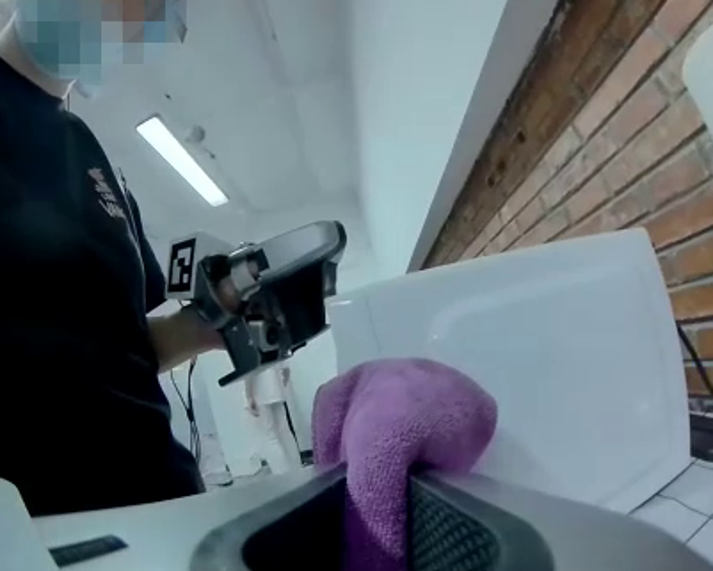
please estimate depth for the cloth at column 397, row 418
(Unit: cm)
9.3 centimeters

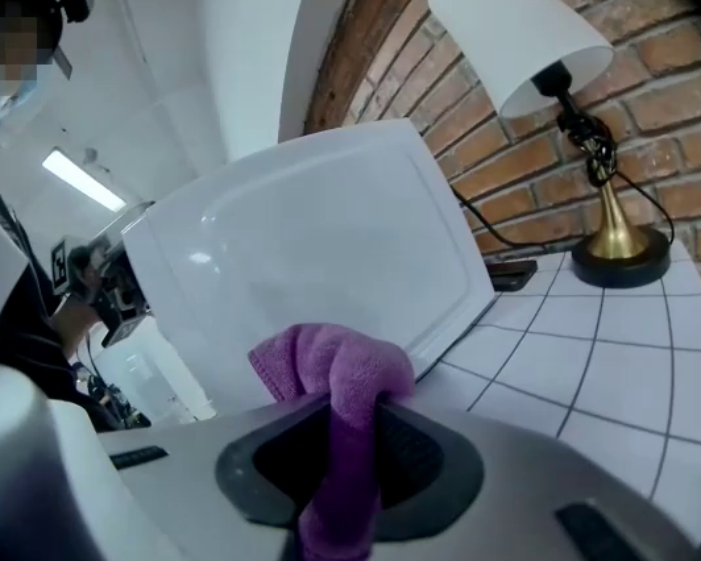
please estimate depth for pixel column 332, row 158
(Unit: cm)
15.5 centimeters

